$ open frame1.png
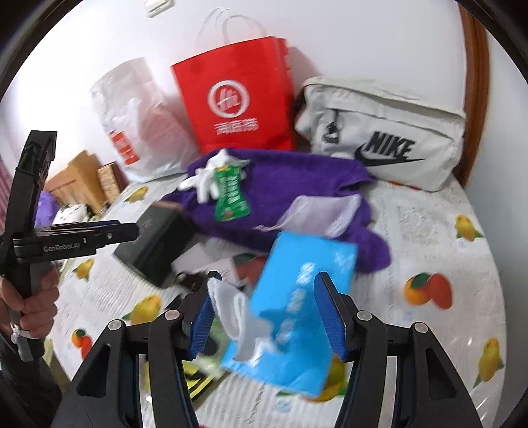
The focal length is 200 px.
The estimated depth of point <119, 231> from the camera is 15.9 cm.
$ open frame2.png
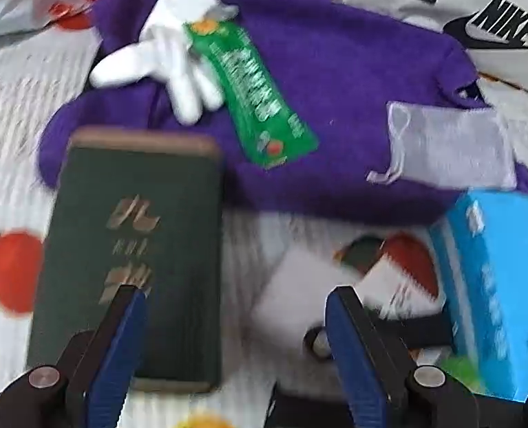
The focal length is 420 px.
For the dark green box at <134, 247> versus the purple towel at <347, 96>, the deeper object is the purple towel.
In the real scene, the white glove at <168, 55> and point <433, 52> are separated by 26.8 cm, point to point.
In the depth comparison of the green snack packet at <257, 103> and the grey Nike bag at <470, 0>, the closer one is the green snack packet.
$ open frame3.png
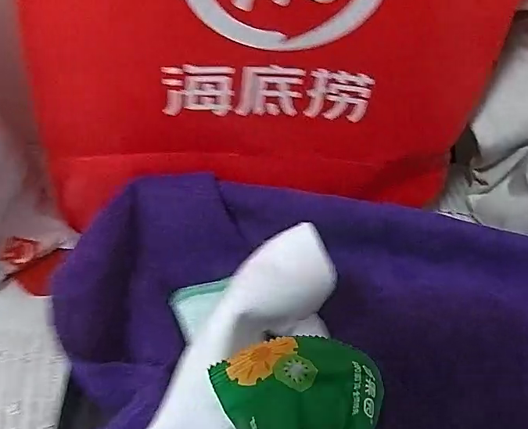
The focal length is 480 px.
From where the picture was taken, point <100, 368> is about 17.0 cm away.
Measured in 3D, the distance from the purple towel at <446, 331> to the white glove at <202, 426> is 15.9 cm.
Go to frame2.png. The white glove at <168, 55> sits 26.2 cm from the camera.
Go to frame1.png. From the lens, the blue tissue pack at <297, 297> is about 17.0 cm away.
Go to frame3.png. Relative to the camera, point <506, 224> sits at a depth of 28.9 cm.
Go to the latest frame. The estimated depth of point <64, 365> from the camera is 20.8 cm.
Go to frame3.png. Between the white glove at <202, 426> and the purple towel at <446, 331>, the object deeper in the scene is the purple towel.
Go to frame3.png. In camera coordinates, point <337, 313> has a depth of 23.9 cm.
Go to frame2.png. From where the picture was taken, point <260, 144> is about 28.4 cm away.
